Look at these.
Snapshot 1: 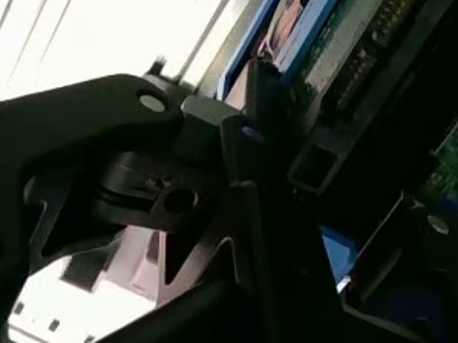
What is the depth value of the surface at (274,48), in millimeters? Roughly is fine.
About 180 mm.
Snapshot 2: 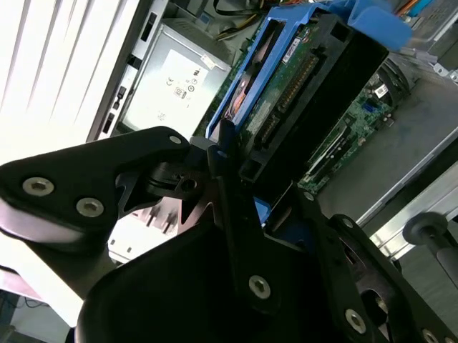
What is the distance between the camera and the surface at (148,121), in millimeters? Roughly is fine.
About 317 mm.
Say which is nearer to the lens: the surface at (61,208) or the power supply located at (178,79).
The surface at (61,208).
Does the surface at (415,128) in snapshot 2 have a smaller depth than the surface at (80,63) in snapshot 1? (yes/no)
Yes.
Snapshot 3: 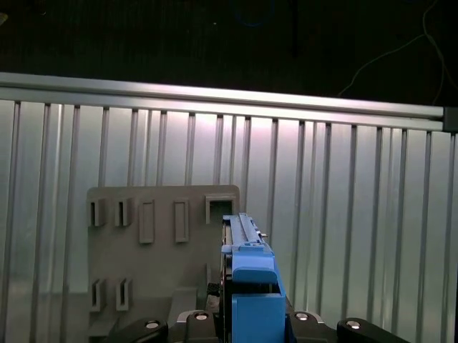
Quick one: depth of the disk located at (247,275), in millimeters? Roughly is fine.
About 109 mm.
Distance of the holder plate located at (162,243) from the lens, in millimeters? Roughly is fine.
About 385 mm.
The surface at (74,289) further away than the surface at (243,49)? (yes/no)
No.
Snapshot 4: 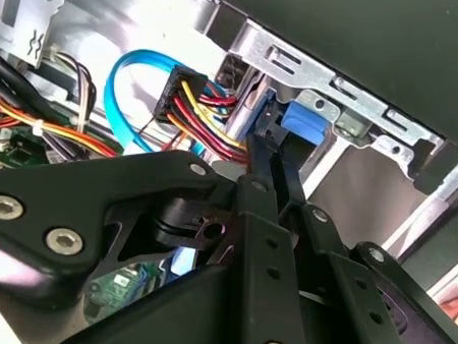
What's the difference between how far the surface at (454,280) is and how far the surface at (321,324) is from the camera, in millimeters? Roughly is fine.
About 295 mm.
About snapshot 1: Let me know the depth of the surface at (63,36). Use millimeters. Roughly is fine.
About 488 mm.
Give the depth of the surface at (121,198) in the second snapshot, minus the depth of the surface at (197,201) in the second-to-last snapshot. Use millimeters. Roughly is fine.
-292 mm.
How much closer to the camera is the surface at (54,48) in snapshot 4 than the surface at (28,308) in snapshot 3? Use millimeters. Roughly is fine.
109 mm.
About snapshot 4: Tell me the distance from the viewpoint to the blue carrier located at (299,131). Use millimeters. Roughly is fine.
About 153 mm.
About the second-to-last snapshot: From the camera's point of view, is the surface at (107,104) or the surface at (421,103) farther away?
The surface at (421,103).
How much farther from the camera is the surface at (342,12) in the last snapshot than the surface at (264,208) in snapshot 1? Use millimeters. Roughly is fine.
27 mm.
